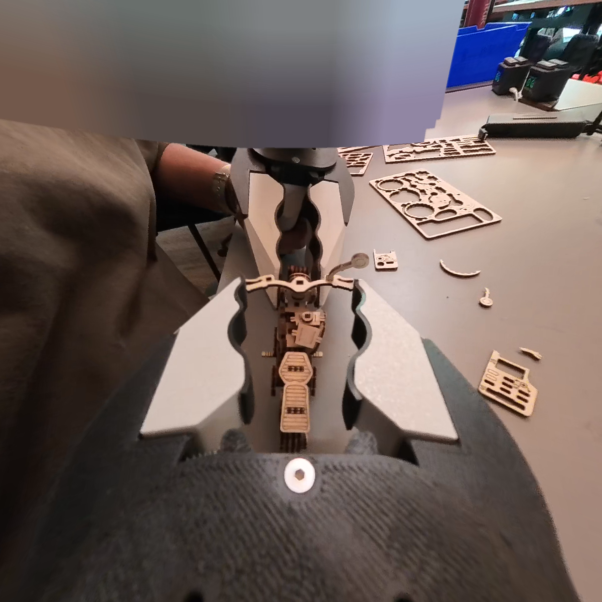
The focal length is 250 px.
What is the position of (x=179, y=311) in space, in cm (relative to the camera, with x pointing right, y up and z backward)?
(-12.2, -1.1, -25.2)

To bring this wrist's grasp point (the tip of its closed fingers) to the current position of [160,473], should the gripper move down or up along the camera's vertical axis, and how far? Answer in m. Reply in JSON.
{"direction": "down", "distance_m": 0.051}

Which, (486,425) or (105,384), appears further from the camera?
(105,384)

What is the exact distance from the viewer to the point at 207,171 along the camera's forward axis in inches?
12.37

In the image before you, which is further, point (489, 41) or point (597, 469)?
point (489, 41)

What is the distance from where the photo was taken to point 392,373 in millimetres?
76

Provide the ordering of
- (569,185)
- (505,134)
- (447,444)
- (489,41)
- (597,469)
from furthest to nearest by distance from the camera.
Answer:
1. (489,41)
2. (505,134)
3. (569,185)
4. (597,469)
5. (447,444)

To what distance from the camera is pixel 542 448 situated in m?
0.14

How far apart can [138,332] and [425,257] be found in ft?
0.91

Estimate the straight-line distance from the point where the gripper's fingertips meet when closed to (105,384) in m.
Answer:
0.15

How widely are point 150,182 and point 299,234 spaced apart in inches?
6.46

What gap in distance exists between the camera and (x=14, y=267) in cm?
13.1

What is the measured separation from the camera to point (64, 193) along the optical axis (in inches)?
6.37

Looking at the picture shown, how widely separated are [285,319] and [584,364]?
20.4cm

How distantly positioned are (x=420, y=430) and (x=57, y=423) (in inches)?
7.69

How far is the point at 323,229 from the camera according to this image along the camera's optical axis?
17.7 centimetres

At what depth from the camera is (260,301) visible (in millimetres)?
253

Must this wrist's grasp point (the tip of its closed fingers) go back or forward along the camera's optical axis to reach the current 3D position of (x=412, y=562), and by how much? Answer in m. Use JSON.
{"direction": "back", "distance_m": 0.113}

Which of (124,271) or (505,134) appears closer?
(124,271)

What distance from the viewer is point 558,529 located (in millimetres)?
121

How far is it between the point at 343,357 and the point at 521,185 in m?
0.34

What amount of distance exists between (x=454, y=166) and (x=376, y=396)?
0.45m

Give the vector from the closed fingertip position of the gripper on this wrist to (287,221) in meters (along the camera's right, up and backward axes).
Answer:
(-0.012, 0.058, -0.075)

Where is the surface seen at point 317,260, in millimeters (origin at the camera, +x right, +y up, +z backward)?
(11, 27, -167)

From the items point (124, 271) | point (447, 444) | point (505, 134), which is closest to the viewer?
point (447, 444)

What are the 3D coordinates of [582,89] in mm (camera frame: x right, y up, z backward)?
(603, 452, -540)

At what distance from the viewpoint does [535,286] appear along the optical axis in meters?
0.22
